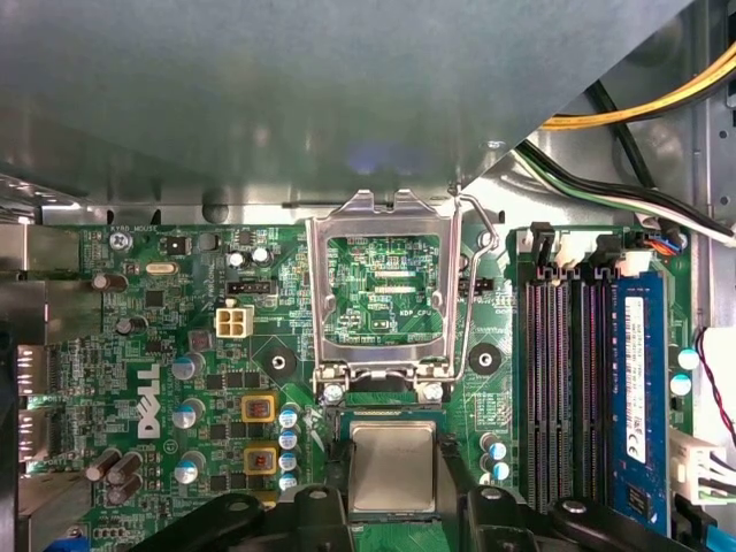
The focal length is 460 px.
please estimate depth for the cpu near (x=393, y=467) Approximately 157 mm.
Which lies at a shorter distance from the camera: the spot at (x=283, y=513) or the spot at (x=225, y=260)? The spot at (x=283, y=513).
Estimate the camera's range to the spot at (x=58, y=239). Approximately 150 mm.
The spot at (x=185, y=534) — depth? Approximately 88 mm.
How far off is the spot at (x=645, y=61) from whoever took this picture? Approximately 183 mm.
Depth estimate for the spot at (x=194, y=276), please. Approximately 164 mm.
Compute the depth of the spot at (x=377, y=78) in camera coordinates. Approximately 68 mm.
